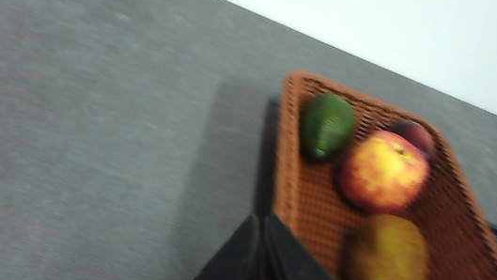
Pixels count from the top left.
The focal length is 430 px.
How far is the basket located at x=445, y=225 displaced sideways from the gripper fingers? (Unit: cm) right 16.6 cm
